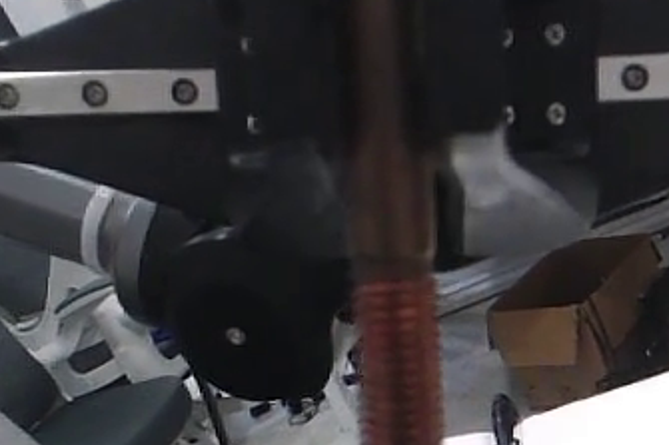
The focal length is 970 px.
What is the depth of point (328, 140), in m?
0.094
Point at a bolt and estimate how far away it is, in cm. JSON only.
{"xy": [2, 94], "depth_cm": 16.1}
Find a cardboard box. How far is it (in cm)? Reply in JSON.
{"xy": [558, 328], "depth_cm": 198.1}
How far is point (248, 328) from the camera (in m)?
0.274
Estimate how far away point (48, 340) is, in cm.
242.7
